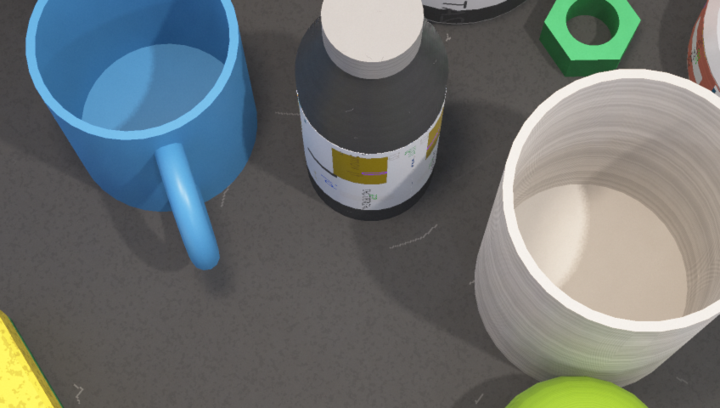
Which is closer to the camera if you compare the nut at (579, 53) and the spot at pixel (587, 100)?
Answer: the spot at pixel (587, 100)
How much further away from here is the spot at pixel (69, 254) than the bottle at (371, 104) in inches?
Answer: 3.8 in
Find the distance between the mug at (147, 88) and the camera. Give it in inches.
Answer: 20.8 in
